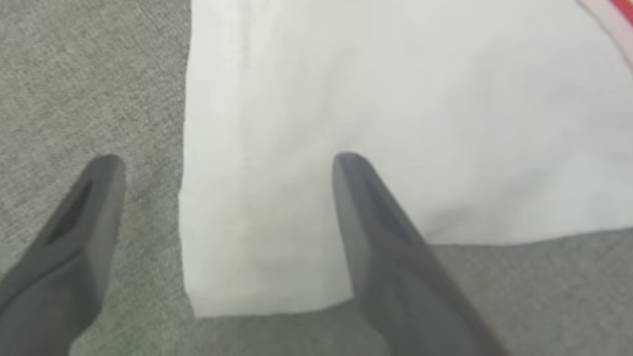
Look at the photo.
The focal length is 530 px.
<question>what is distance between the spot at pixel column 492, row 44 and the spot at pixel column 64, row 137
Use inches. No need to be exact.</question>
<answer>4 inches</answer>
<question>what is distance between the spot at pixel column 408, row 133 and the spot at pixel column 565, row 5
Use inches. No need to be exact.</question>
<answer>2 inches</answer>
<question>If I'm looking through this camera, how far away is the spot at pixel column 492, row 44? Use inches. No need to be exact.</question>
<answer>5 inches</answer>
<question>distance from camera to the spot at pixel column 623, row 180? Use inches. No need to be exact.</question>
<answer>5 inches</answer>
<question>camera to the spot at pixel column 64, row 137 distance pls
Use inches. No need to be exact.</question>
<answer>5 inches</answer>
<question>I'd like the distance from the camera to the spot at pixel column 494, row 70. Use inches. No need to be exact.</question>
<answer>5 inches</answer>
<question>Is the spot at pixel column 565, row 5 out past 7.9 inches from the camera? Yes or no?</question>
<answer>No</answer>
